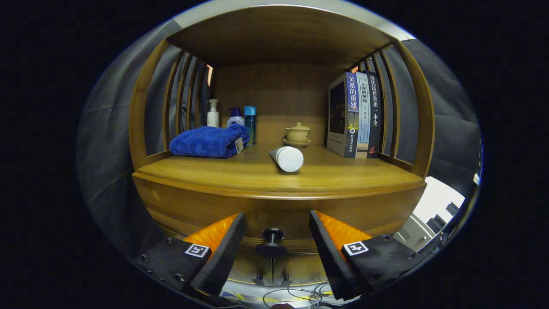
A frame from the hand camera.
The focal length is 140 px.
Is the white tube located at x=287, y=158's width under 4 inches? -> yes
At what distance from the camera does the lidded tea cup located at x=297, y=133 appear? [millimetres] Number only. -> 396
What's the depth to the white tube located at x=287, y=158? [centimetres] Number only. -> 19.7
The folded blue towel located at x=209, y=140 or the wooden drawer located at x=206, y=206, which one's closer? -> wooden drawer
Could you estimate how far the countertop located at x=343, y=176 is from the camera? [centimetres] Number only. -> 18.9
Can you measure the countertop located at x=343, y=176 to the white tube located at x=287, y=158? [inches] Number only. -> 3.4
